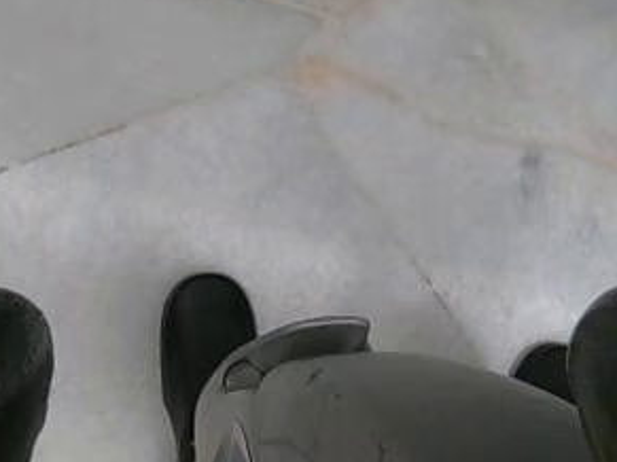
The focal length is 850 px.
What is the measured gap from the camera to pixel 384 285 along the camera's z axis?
0.62 meters

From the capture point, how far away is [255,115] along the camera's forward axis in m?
0.61

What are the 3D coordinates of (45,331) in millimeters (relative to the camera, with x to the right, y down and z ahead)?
(-31, 12, 100)

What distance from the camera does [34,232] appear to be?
578 mm

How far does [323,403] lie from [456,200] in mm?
445

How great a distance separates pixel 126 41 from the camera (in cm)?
59.3

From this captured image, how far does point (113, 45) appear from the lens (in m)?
0.59

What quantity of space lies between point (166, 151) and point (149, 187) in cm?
2.8

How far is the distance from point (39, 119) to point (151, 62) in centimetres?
8.7

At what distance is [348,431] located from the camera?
0.595 ft

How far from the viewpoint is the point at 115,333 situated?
586 millimetres

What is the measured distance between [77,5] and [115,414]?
28.3 cm

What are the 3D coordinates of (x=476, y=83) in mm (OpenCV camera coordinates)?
(120, -105, 636)

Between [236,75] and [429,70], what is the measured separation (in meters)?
0.14

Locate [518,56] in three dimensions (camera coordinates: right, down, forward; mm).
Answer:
(152, -126, 642)

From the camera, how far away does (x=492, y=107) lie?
63.8cm

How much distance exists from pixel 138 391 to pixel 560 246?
1.067 feet

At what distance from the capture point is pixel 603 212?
65.2 centimetres
